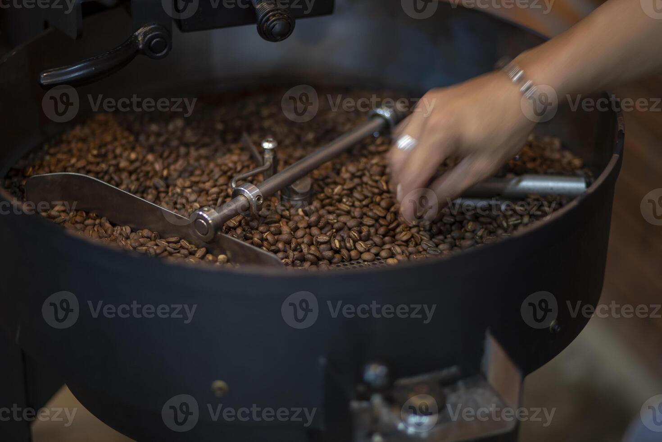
<question>What's the grasp width for the metal cylinder at [528, 187]?</question>
<answer>1.6 cm.</answer>
<question>Straight-line distance, the metal cylinder at [528, 187] to the metal stirring arm at [134, 214]?</question>
<answer>34.1 cm.</answer>
<question>Figure out the length of the metal stirring arm at [134, 214].</question>
<answer>21.8 cm.</answer>
